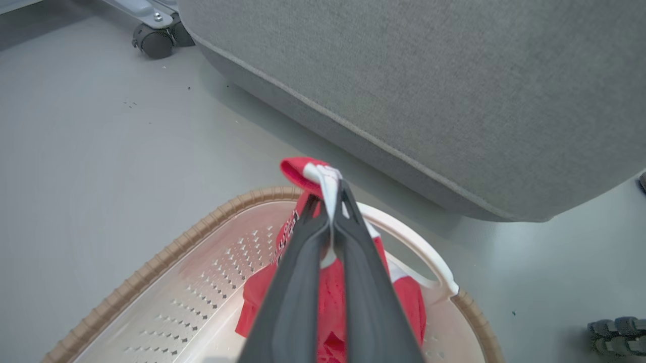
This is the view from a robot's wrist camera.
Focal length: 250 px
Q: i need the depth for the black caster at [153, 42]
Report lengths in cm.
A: ~42.2 cm
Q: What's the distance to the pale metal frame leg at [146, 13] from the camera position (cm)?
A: ~41.3 cm
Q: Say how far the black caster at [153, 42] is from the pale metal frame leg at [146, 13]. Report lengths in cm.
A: ~5.0 cm
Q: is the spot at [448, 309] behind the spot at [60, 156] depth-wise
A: nope
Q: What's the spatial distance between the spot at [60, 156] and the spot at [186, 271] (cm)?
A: ~31.2 cm
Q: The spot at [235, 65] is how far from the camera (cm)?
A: ~32.1 cm
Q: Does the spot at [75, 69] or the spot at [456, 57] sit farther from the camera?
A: the spot at [75, 69]
